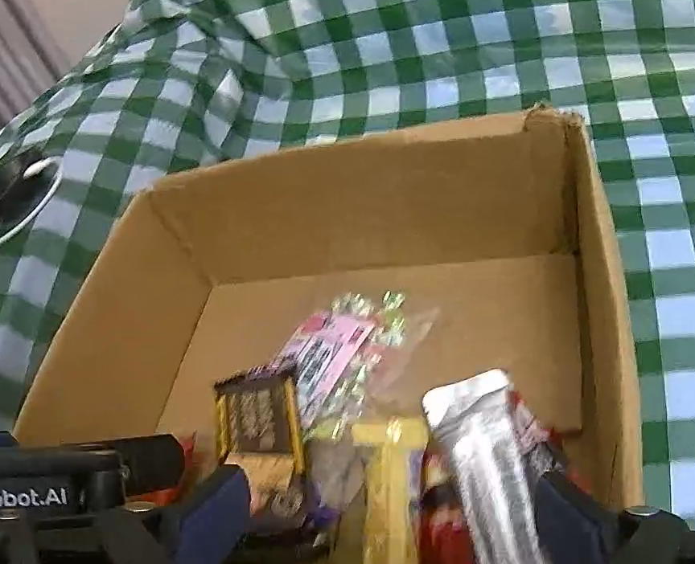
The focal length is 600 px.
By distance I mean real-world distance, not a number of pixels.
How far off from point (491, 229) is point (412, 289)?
0.208ft

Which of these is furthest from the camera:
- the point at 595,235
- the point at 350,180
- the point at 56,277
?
the point at 56,277

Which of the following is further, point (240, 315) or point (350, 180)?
point (240, 315)

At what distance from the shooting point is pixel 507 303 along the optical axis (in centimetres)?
34.5

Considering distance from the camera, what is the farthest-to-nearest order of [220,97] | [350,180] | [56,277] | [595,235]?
1. [220,97]
2. [56,277]
3. [350,180]
4. [595,235]

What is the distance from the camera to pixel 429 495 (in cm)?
27.5

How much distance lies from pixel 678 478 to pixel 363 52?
19.23 inches

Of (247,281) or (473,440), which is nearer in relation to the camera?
(473,440)

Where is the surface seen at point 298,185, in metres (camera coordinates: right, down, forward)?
(-0.030, -0.059, 0.366)

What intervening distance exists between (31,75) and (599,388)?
0.99 metres

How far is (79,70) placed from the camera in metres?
0.59

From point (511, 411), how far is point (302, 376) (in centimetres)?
12.0

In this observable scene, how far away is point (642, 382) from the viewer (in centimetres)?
30.6

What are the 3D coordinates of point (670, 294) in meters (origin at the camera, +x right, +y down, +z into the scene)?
(0.200, 0.004, 0.337)

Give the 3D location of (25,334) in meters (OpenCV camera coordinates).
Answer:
(-0.216, 0.030, 0.360)

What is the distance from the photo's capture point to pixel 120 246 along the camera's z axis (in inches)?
14.10

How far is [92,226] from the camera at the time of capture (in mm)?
425

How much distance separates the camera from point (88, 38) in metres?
0.91

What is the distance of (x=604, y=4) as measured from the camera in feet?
1.56

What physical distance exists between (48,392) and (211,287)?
172mm

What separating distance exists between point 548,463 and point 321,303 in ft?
0.64

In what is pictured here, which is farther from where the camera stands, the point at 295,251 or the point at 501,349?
the point at 295,251

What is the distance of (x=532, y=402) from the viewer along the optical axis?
0.29 meters
